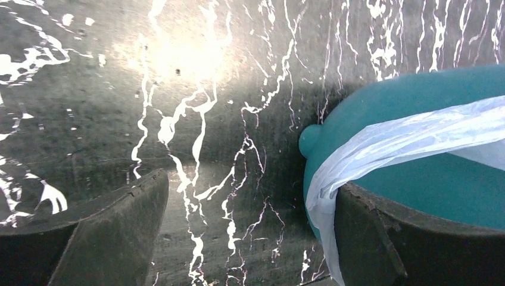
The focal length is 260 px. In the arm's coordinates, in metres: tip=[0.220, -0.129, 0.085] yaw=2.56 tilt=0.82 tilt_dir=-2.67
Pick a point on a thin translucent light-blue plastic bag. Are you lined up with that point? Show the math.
Thin translucent light-blue plastic bag: at (460, 130)
Going straight down, the gripper lands at: (202, 151)
Offset right in the picture ~ 0.064 m
Offset up in the picture ~ 0.031 m
Picture right, in the arm's axes = (cos(yaw), sin(yaw)) = (cos(2.56), sin(2.56)) = (-0.836, 0.549)
Picture up, in the arm's axes = (-sin(yaw), cos(yaw)) = (-0.549, -0.836)
Move = offset right * picture right + offset up * picture up = 0.064 * (-0.836, 0.549) + 0.031 * (-0.549, -0.836) = (-0.071, 0.009) m
Goal = tip + move = (0.220, -0.129) + (-0.071, 0.009) = (0.149, -0.120) m
Distance to move = sqrt((-0.071)**2 + 0.009**2) = 0.072 m
Lined up (within 0.02 m)? 0.072 >= 0.02, so no
